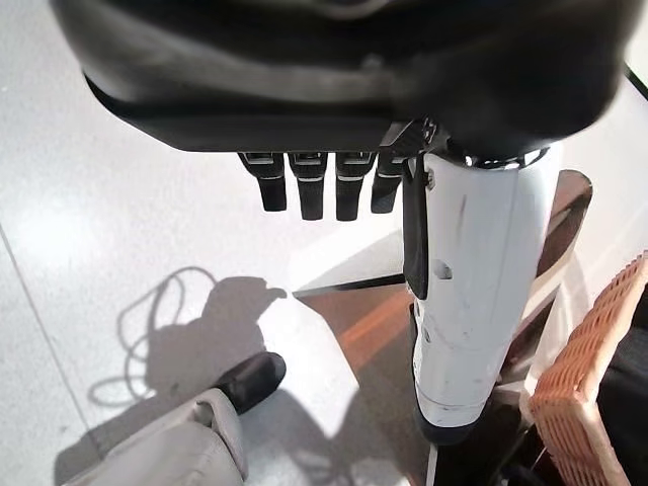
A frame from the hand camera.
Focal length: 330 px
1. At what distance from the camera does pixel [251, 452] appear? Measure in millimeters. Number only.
517
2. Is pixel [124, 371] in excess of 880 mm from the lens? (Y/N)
N.
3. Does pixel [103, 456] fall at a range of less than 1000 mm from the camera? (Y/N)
Y.
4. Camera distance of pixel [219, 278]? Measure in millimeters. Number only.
572
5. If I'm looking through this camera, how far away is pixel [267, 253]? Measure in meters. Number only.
0.610
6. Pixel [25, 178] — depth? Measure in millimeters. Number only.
528
